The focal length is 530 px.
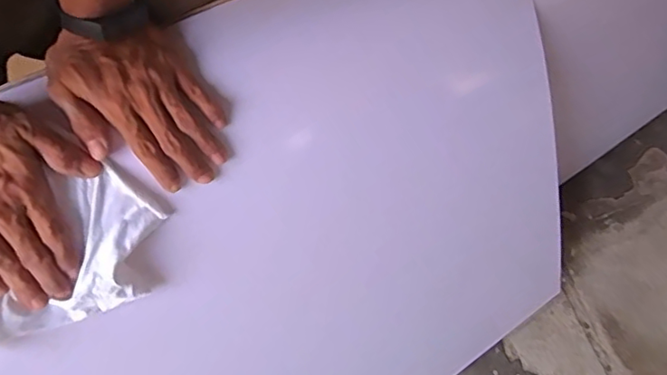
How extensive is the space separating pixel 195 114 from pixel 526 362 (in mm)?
784

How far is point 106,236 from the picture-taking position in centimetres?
50.9

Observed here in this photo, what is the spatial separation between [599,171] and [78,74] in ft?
3.411

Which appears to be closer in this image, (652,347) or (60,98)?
(60,98)

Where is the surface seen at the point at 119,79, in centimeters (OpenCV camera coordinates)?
(-17.6, -9.3, 47.8)

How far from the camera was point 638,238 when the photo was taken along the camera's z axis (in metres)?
1.064

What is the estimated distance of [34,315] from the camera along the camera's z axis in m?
0.522

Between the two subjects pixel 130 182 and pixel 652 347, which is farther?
pixel 652 347

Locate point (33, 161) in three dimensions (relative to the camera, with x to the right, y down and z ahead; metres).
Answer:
(-0.233, -0.023, 0.467)

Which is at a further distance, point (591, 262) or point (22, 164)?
point (591, 262)

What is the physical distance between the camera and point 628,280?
1.030 meters

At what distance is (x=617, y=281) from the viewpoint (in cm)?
103.1

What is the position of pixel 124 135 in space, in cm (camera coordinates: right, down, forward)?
(-17.3, -4.7, 48.5)

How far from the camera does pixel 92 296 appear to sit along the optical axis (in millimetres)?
517

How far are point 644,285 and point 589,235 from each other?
5.74 inches

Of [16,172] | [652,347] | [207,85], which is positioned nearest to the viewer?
[16,172]

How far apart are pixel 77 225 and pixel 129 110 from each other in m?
0.110

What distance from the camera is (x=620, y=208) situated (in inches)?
43.10

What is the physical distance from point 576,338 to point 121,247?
33.28 inches

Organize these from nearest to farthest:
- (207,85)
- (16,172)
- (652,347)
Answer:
(16,172) → (207,85) → (652,347)

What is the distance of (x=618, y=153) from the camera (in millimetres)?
1170

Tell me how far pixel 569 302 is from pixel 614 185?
0.302 meters

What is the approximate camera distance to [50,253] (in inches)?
19.41
